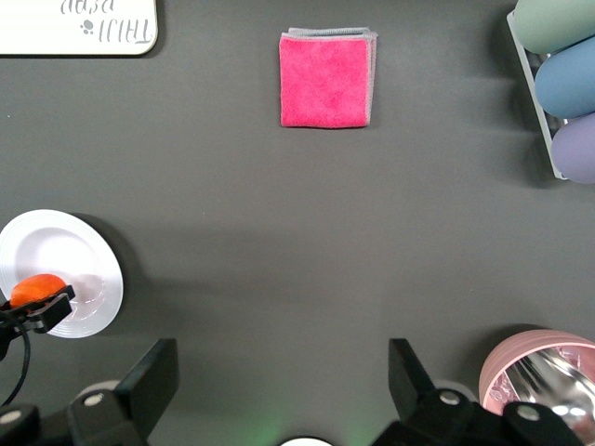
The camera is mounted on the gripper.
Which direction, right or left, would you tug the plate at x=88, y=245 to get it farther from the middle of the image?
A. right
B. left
B.
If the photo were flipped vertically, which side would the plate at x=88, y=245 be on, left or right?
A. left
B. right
A.
